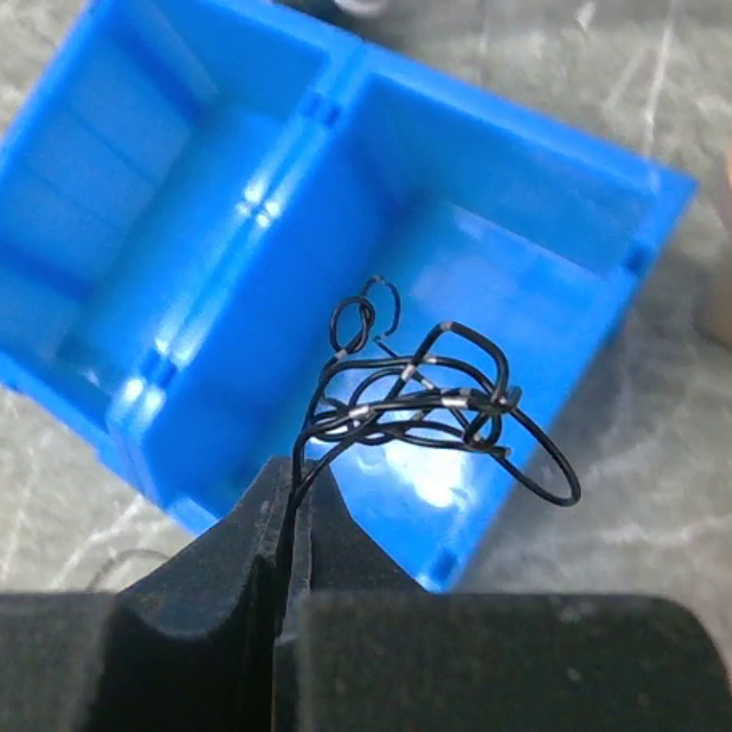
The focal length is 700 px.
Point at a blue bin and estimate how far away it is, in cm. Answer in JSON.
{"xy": [78, 280], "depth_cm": 43.8}
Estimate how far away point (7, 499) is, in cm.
45.3
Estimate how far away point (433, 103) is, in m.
0.296
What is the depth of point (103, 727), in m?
0.034
